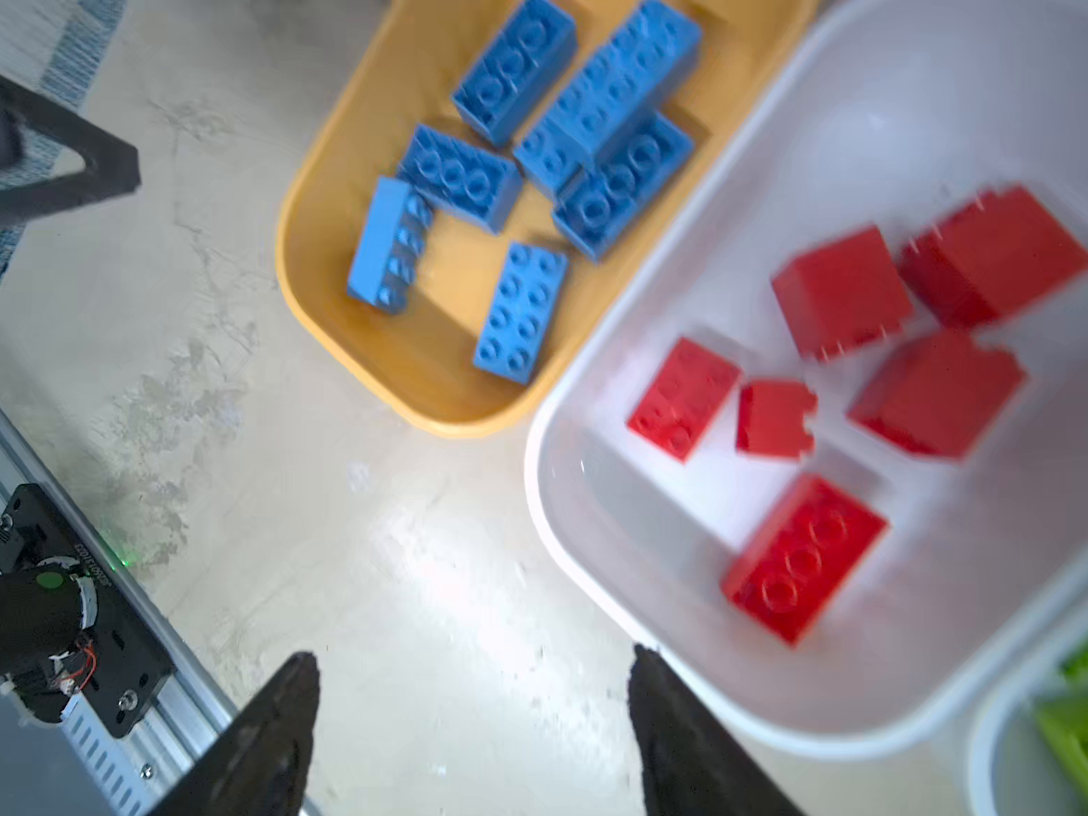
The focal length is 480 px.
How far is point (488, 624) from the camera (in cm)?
26.9
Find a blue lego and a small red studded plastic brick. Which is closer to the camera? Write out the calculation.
Blue lego: pixel (535, 270), depth ≈ 24.3 cm
Small red studded plastic brick: pixel (694, 381), depth ≈ 21.9 cm
Depths: 21.9 < 24.3
Closer: small red studded plastic brick
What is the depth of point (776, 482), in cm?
22.6
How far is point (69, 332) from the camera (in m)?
0.383
